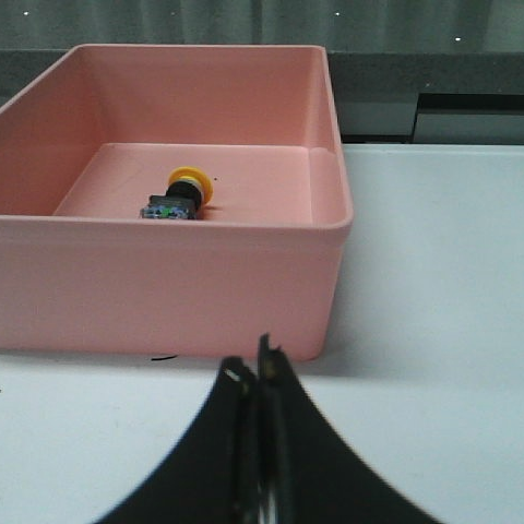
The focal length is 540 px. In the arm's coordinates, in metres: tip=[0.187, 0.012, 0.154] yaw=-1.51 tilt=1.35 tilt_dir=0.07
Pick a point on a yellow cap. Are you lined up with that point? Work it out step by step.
Yellow cap: at (191, 174)
Spot straight below the gripper: below the picture
Gap right in the picture ≈ -0.053 m
Gap up in the picture ≈ 0.321 m
Picture right, in the arm's axes = (cos(yaw), sin(yaw)) = (cos(-1.51), sin(-1.51)) = (0.061, -0.998)
Picture up, in the arm's axes = (-sin(yaw), cos(yaw)) = (0.998, 0.061)
Move = gap right × picture right + gap up × picture up = -0.053 × (0.061, -0.998) + 0.321 × (0.998, 0.061) = (0.317, 0.072) m
Target = tip + move = (0.187, 0.012) + (0.317, 0.072) = (0.504, 0.084) m
Length of the move = √(0.317² + 0.072²) = 0.325 m
Lined up (within 0.02 m)? 0.325 ≥ 0.02, so no
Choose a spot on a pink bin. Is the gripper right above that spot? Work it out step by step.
Pink bin: at (22, 228)
Spot straight below the gripper: below the picture
Gap right in the picture ≈ -0.115 m
Gap up in the picture ≈ 0.147 m
Picture right, in the arm's axes = (cos(yaw), sin(yaw)) = (cos(-1.51), sin(-1.51)) = (0.061, -0.998)
Picture up, in the arm's axes = (-sin(yaw), cos(yaw)) = (0.998, 0.061)
Move = gap right × picture right + gap up × picture up = -0.115 × (0.061, -0.998) + 0.147 × (0.998, 0.061) = (0.140, 0.124) m
Target = tip + move = (0.187, 0.012) + (0.140, 0.124) = (0.327, 0.136) m
Length of the move = √(0.140² + 0.124²) = 0.187 m
Lined up (within 0.02 m)? 0.187 ≥ 0.02, so no
